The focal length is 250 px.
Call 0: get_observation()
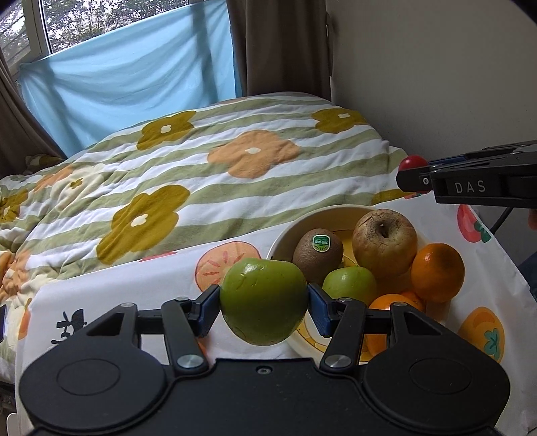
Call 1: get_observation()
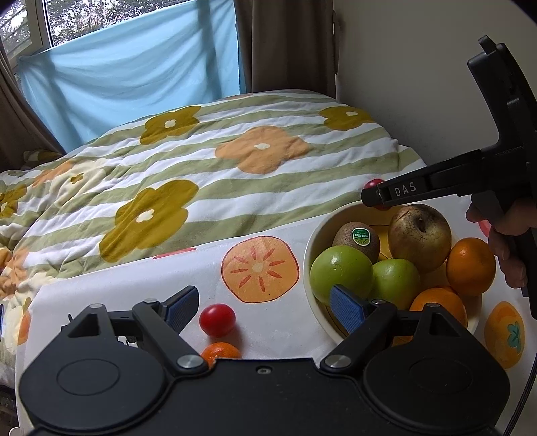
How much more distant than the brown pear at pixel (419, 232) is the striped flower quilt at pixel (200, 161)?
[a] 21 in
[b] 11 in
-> [a] 21 in
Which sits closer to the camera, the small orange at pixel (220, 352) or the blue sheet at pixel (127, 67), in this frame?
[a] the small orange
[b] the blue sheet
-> [a] the small orange
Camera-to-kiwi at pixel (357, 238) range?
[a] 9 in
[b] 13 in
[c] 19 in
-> [a] 9 in
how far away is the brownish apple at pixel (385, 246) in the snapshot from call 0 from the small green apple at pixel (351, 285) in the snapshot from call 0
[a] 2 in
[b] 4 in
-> [a] 2 in
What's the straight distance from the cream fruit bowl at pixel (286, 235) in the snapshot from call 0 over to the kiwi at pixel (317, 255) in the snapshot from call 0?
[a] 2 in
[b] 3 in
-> [a] 2 in
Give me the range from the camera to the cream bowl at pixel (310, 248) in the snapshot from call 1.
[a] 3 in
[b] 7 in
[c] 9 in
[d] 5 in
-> [c] 9 in
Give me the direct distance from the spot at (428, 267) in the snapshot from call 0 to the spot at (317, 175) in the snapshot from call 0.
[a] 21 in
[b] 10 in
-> [a] 21 in
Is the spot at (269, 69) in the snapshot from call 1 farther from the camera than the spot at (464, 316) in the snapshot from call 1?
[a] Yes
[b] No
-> [a] Yes
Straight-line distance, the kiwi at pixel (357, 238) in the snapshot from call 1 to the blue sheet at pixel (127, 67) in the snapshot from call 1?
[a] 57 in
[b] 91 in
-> [a] 57 in
